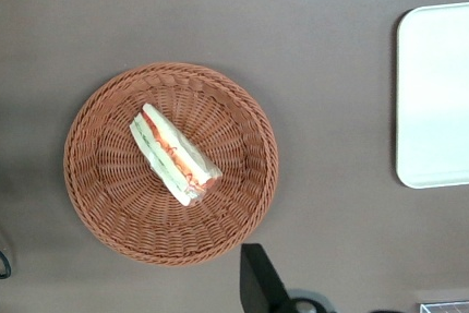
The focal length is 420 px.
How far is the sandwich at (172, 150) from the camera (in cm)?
53.9
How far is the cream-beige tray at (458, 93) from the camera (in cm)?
61.5
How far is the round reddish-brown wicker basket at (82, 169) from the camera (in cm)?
57.0
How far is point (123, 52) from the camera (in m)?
0.602
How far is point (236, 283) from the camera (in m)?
0.671
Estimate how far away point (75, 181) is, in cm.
58.3
